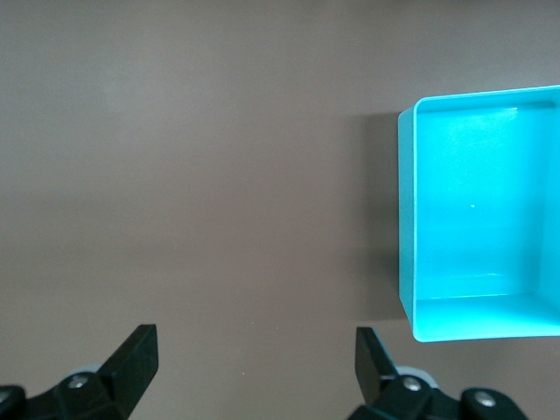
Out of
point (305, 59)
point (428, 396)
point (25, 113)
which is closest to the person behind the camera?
point (428, 396)

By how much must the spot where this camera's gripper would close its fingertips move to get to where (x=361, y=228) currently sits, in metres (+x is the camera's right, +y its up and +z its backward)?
(0.136, 0.032, -0.368)

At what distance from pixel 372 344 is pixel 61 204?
57.8cm

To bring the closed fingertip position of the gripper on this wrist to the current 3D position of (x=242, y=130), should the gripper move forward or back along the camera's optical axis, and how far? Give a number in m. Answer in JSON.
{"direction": "forward", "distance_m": 0.345}

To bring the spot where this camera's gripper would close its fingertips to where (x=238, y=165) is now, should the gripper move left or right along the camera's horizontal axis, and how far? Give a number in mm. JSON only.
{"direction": "left", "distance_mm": 56}

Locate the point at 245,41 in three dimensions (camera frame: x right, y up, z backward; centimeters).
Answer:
(-5.3, 24.3, -48.2)

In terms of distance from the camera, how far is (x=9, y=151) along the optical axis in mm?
533

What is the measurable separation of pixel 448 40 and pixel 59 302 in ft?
2.45

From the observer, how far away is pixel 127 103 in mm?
509

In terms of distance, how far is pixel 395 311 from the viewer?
0.56 m

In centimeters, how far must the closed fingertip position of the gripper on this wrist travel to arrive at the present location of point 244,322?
43.6

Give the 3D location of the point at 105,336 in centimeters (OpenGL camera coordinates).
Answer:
(-31.4, -22.2, -59.6)

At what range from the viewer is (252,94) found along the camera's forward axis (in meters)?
0.50

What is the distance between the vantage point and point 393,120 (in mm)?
495

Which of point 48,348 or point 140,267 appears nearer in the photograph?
point 140,267

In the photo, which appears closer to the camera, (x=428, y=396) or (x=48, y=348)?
(x=428, y=396)

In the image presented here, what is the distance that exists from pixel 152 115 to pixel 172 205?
0.457 feet

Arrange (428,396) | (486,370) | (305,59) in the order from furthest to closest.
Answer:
1. (486,370)
2. (305,59)
3. (428,396)

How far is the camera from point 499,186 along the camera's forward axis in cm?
50.5

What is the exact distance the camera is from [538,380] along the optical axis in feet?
1.87

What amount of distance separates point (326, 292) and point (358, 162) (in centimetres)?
21.7

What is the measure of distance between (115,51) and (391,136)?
42.6cm

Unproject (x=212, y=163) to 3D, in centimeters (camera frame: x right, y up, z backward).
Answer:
(-10.8, 7.4, -52.1)

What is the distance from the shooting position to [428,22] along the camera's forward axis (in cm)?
46.6

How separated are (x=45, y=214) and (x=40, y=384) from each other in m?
0.33

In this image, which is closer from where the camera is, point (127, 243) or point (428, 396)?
point (428, 396)

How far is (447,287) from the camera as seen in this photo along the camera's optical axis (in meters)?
0.54
